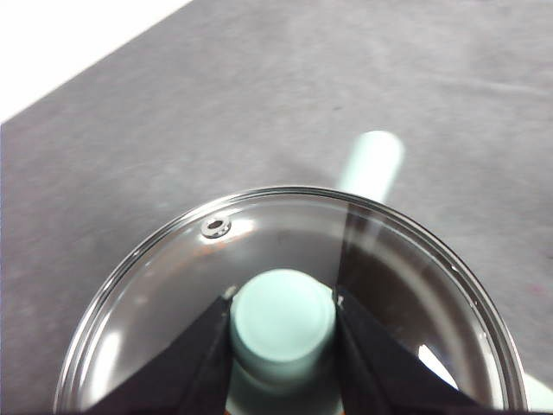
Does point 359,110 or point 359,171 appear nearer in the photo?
point 359,171

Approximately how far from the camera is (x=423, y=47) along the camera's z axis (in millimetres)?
502

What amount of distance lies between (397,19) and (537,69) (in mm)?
186

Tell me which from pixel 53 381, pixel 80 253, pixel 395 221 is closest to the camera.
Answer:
pixel 395 221

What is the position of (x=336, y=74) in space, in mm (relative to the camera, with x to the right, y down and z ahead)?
(64, -160, 472)

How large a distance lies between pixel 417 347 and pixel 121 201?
299 mm

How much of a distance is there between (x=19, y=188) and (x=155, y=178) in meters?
0.127

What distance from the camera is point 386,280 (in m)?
0.164

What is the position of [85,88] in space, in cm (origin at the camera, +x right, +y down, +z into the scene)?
(-22.8, -13.7, 45.4)

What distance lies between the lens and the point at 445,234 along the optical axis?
1.142ft

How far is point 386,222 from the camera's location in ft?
0.563

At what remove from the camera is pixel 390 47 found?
0.503 m

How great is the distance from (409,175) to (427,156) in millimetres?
34

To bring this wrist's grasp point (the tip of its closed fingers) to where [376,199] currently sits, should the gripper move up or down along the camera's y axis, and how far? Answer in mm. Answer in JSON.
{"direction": "up", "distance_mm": 35}

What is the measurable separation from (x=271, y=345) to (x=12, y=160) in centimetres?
40.4

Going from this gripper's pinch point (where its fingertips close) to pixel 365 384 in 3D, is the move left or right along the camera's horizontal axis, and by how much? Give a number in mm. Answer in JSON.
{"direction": "right", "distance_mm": 17}

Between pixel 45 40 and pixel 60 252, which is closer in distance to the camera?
pixel 60 252

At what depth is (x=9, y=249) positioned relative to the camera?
0.336 m

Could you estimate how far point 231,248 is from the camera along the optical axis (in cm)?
17.5

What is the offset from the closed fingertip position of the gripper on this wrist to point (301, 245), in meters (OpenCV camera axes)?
(0.008, -0.012, 0.053)

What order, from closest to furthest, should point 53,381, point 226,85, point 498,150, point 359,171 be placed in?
1. point 359,171
2. point 53,381
3. point 498,150
4. point 226,85

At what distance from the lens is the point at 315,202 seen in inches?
7.14

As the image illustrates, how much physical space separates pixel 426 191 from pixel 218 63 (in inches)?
11.42

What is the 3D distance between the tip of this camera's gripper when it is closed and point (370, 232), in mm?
64

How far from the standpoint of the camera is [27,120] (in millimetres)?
425

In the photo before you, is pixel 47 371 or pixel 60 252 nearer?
pixel 47 371

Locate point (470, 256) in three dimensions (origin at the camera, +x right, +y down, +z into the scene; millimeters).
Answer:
(159, 41, 335)
